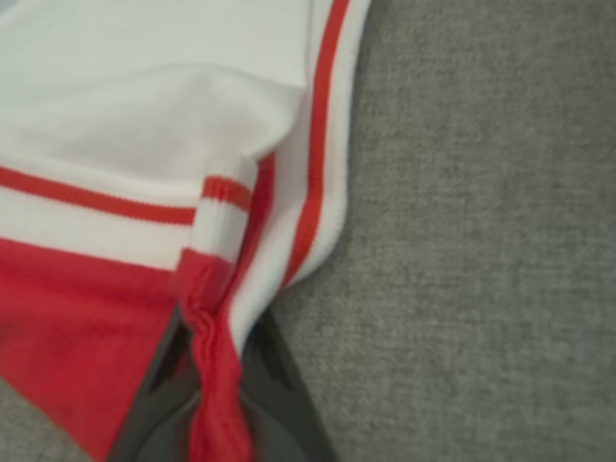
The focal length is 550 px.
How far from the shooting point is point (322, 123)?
4.31 inches

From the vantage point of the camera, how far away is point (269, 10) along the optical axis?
0.418 feet

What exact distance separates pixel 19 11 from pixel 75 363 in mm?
101

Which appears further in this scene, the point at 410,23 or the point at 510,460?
the point at 410,23

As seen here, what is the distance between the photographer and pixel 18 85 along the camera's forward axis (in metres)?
0.12

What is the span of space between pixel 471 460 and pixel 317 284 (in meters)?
0.04

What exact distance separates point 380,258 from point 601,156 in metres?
0.04

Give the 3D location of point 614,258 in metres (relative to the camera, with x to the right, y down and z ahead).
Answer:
(0.047, 0.004, 0.095)

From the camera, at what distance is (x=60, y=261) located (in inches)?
3.77

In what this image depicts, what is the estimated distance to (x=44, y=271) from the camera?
9.5 centimetres

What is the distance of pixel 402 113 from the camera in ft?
0.38

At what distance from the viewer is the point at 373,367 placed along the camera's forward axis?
89mm

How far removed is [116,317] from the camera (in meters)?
0.09

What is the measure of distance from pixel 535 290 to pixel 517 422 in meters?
0.02

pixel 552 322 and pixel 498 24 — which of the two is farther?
pixel 498 24

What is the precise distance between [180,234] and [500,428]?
0.193 ft

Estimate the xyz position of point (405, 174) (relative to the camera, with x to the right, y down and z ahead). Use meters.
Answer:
(0.017, -0.010, 0.107)

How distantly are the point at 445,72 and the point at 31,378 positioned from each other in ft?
0.33

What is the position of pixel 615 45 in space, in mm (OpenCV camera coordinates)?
(58, -35, 118)

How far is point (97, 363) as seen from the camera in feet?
0.29
